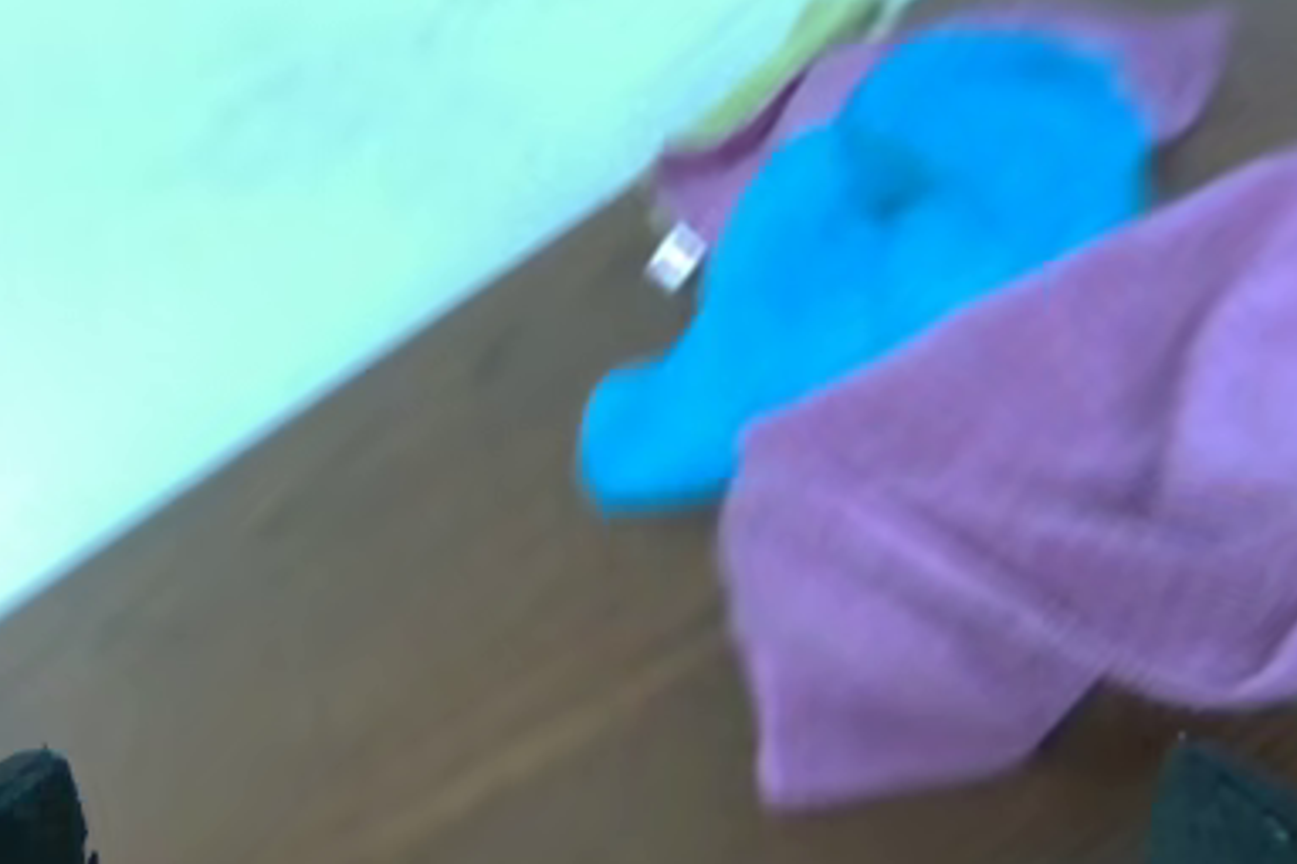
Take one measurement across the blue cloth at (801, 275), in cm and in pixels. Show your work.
Physical size: about 23.2 cm
Endpoints: (584, 422), (1114, 64)
Apparent size = sqrt((1114 - 584)^2 + (422 - 64)^2) = 640 px
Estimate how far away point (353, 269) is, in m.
0.631
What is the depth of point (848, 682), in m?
0.287
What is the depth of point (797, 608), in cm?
29.1
